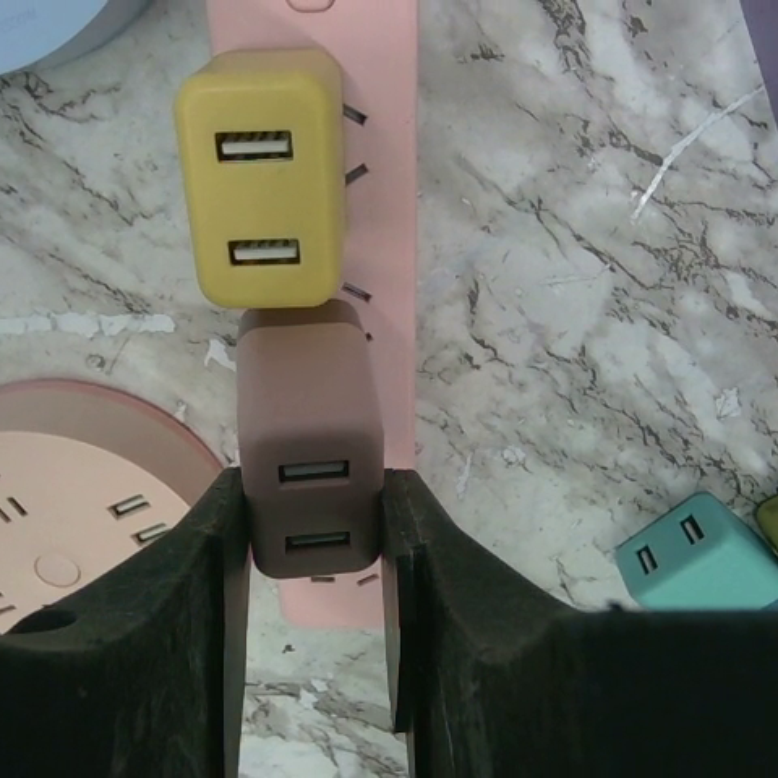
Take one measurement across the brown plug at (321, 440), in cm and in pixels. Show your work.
True size ~ 2.5 cm
Edge pixels: (240, 450), (383, 433)
Size in pixels = sqrt((383 - 240)**2 + (450 - 433)**2) = 144 px
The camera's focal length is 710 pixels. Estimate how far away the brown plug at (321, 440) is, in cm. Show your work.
Depth = focal length * true size / size in pixels = 710 * 2.5 / 144 = 12.3 cm
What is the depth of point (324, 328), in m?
0.14
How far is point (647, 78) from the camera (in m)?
0.17
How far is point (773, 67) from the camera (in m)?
0.17
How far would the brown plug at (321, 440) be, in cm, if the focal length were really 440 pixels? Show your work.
Depth = focal length * true size / size in pixels = 440 * 2.5 / 144 = 7.6 cm
